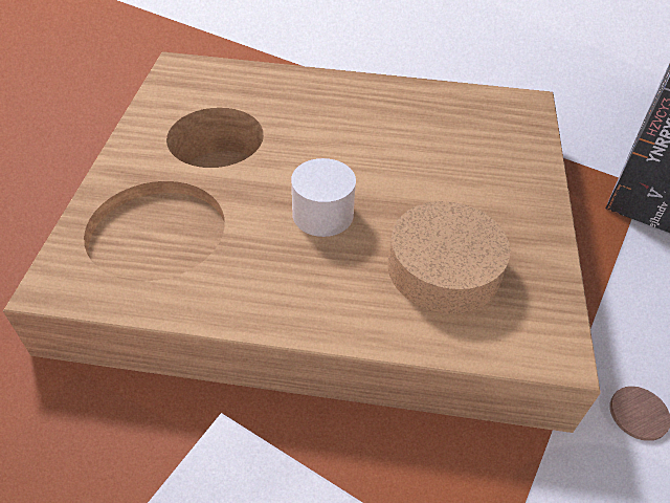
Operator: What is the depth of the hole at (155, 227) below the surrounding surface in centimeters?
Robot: 0.6
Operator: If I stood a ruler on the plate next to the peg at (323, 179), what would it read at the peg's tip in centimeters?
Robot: 1.7
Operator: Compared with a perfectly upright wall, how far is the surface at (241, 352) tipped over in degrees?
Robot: 0
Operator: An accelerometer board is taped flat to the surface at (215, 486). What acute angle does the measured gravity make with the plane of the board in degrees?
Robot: 90
